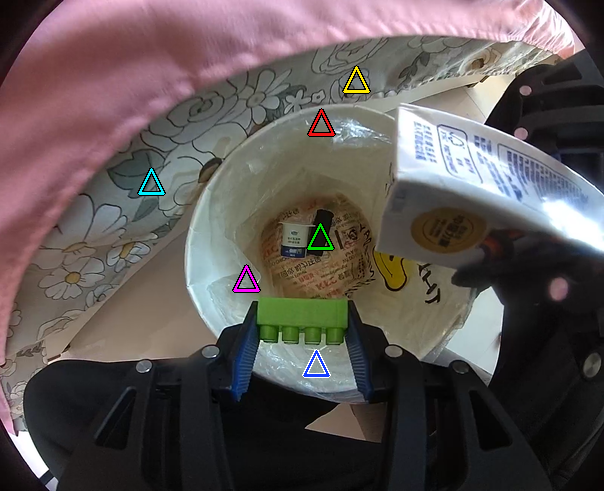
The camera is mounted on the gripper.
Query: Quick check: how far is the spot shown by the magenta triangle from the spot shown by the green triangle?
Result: 9 inches
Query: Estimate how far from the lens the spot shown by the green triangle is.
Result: 17 inches
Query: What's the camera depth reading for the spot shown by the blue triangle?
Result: 7 inches
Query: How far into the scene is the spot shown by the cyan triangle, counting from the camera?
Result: 4 inches
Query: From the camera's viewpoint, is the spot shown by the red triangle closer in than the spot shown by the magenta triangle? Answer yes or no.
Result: Yes
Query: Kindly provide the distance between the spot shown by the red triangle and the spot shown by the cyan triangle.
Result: 5 inches
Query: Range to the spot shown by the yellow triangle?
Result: 6 inches
